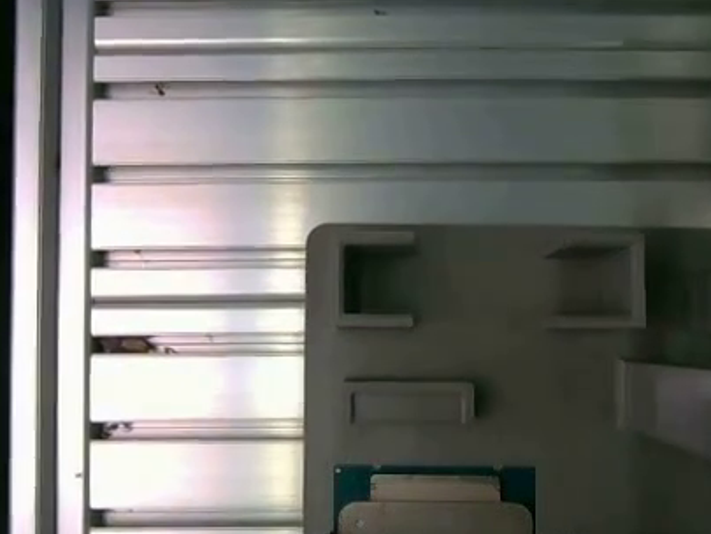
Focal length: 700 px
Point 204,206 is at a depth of 33 cm.
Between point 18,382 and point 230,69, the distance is 17 cm.
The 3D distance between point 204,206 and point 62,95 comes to 9 cm.
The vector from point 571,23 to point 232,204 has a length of 18 cm.
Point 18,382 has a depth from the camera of 32 cm.
